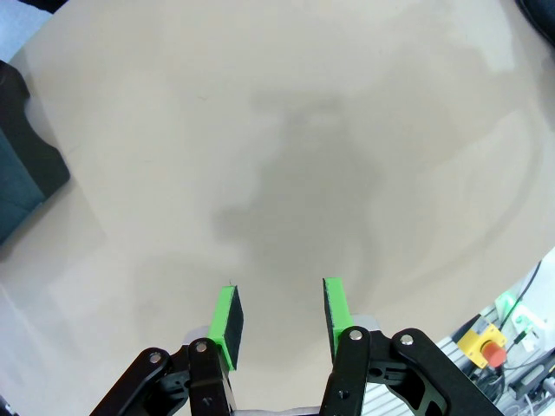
Tell me how far it is between the surface at x=407, y=203 and the surface at x=182, y=337. Answer in inches.
Answer:
11.3
is the camera less than 8.9 inches away from the surface at x=424, y=297
Answer:
No
How far are the surface at x=355, y=19 and the surface at x=424, y=297 from each other in inches?
Answer:
12.3
